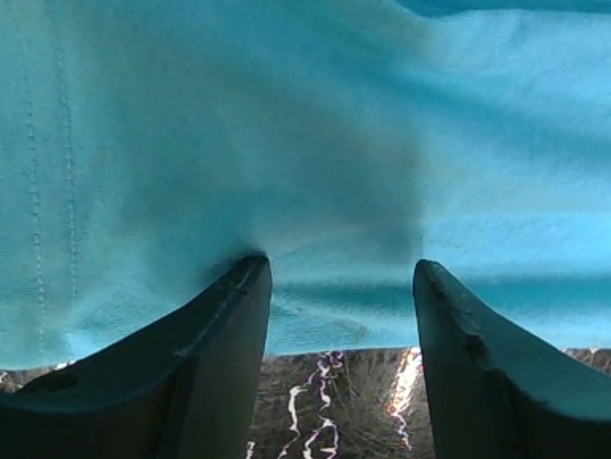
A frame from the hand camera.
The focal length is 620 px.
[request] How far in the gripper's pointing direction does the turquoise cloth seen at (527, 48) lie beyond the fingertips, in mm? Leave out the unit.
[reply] 25
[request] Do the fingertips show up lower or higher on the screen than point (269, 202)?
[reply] lower
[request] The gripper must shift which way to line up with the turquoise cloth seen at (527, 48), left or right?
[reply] right
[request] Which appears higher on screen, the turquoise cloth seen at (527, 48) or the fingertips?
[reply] the turquoise cloth seen at (527, 48)
